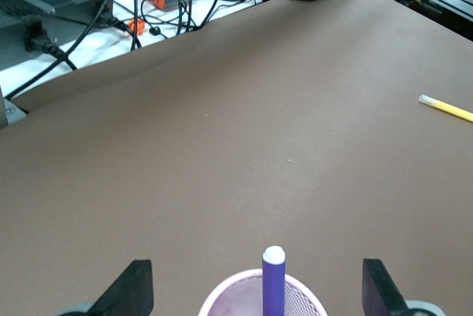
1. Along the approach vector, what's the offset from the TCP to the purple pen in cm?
3.6
